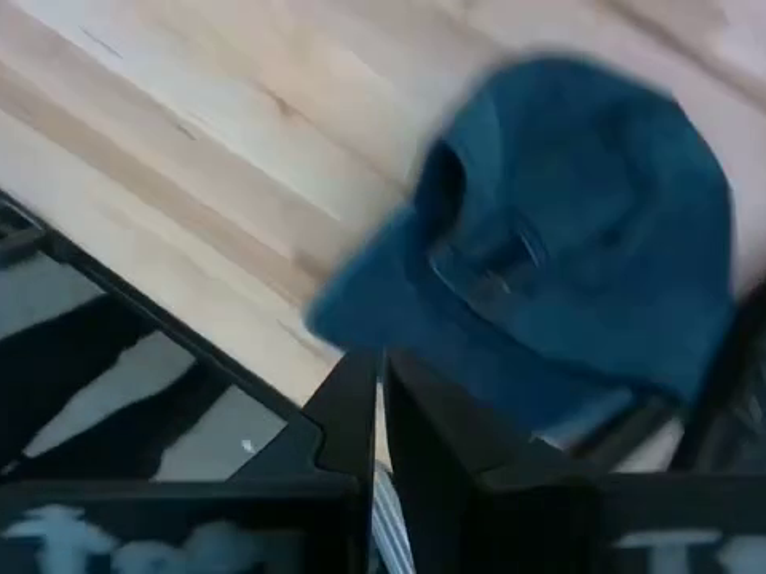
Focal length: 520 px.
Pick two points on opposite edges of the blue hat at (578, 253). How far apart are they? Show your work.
True span ≈ 16.4 cm
Endpoints: (419, 185), (730, 318)
Span in pixels = sqrt((730 - 419)^2 + (318 - 185)^2) = 338 px
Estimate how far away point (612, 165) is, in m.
0.252
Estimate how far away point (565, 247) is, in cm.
27.2
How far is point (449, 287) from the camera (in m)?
0.305
